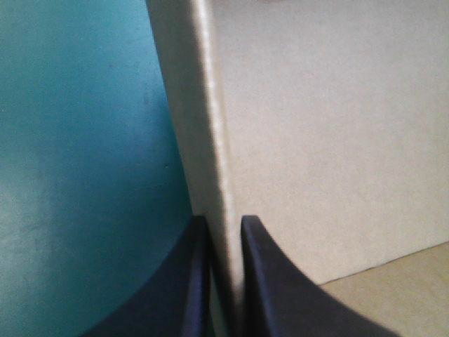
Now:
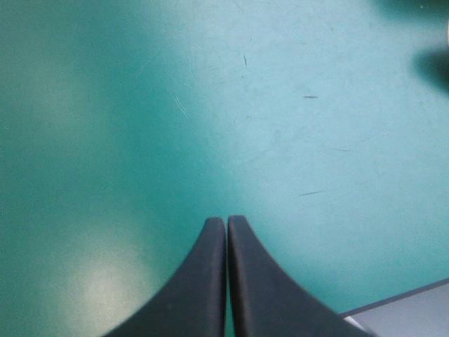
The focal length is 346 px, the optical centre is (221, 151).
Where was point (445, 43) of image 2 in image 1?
out of view
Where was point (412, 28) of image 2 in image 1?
out of view
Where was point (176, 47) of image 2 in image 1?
out of view
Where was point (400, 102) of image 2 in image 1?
out of view
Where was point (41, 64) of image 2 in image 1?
out of view
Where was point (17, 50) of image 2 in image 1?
out of view
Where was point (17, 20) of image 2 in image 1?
out of view
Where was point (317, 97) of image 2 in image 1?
out of view
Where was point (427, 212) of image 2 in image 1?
out of view
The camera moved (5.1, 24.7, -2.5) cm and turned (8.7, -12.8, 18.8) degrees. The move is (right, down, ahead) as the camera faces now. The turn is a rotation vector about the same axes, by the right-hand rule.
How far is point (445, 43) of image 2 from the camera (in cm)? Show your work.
In image 1: out of view, so can't triangulate
Estimated depth ~ 22.6 cm
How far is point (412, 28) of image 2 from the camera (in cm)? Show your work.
In image 1: out of view, so can't triangulate
Estimated depth ~ 23.0 cm
